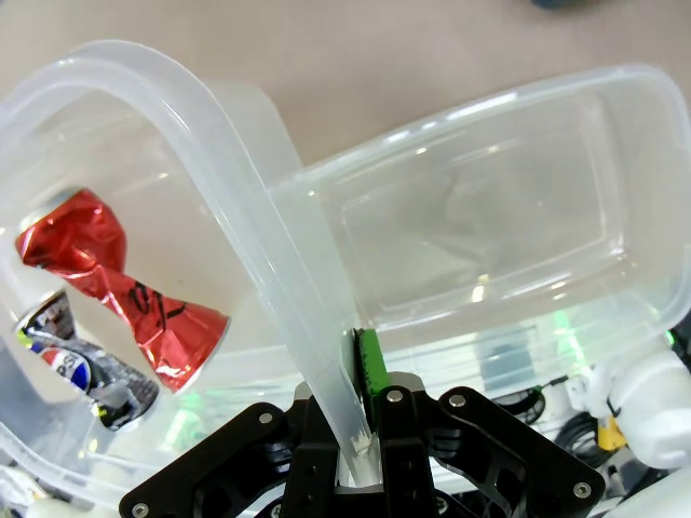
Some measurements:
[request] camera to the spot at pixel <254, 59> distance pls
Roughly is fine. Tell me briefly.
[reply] 29cm, roughly.
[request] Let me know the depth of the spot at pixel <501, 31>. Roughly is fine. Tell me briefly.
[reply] Around 26cm.
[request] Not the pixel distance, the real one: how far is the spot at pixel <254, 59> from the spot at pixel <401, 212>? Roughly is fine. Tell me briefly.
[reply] Just about 18cm.
